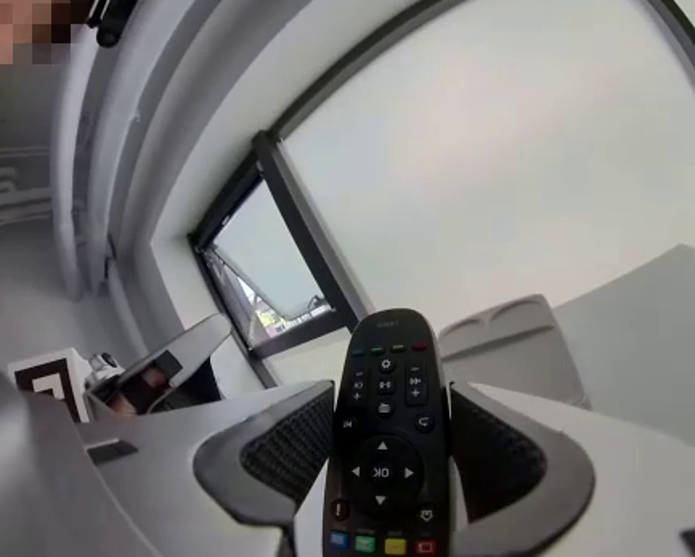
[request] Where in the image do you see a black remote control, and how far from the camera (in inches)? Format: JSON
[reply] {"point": [386, 467], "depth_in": 3}
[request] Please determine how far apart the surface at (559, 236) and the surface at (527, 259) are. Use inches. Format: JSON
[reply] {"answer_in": 5}
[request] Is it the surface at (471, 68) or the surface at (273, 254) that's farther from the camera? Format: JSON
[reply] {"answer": "surface at (273, 254)"}
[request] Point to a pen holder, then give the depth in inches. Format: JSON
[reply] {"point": null, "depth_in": null}
